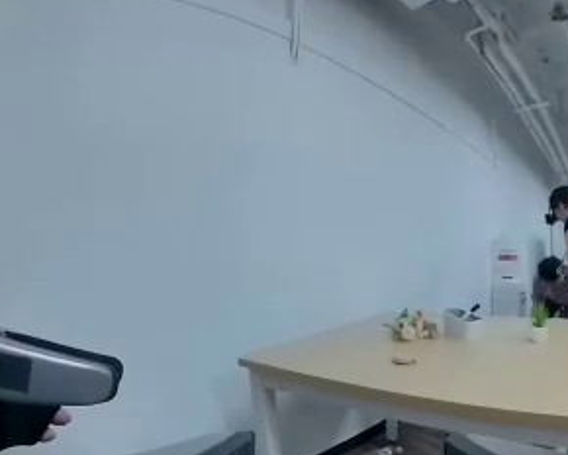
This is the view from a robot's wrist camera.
Prompt: Need to know the nearer one: point (x=520, y=295) or the similar disc at (x=404, y=361).
Response: the similar disc at (x=404, y=361)

Prompt: Is point (x=541, y=79) more in the foreground than point (x=343, y=236)?
Response: no

Prompt: Is point (x=265, y=267) nearer to the camera than point (x=567, y=106), or the other way round?
Response: point (x=265, y=267)

Prompt: Depth of point (x=220, y=363) from the viewer?
Response: 106 centimetres

